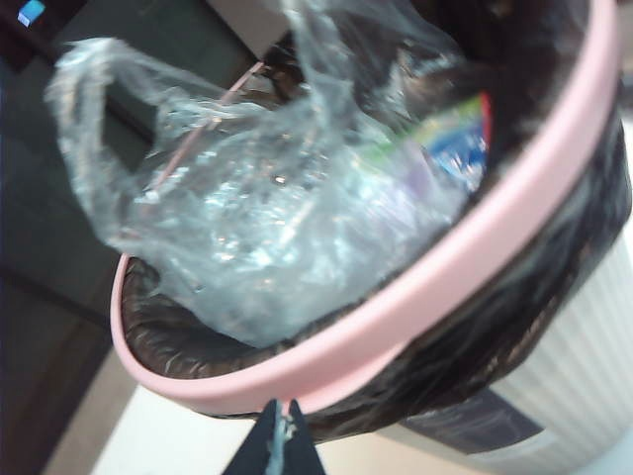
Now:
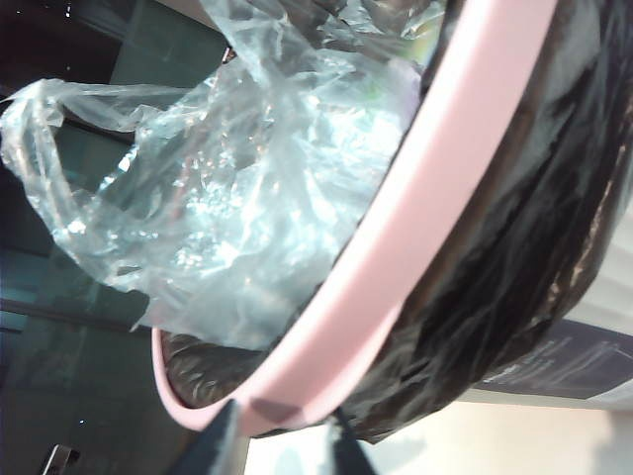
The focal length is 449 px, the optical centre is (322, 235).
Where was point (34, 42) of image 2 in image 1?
out of view
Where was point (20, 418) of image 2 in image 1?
out of view
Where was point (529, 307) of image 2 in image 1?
[473, 369]
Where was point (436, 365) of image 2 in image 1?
[389, 394]
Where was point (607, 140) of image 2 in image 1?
[563, 268]
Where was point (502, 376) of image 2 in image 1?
[420, 418]
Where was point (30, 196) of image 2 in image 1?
[61, 140]
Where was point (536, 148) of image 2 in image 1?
[525, 263]
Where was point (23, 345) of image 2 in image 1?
out of view
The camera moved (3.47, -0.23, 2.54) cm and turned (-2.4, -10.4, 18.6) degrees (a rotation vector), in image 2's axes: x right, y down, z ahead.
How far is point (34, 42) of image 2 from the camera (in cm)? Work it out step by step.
Match in image 1: out of view, so can't triangulate
Depth by eye ≈ 259.5 cm
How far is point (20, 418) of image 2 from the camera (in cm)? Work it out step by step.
Match in image 1: out of view, so can't triangulate
Depth by eye ≈ 217.4 cm
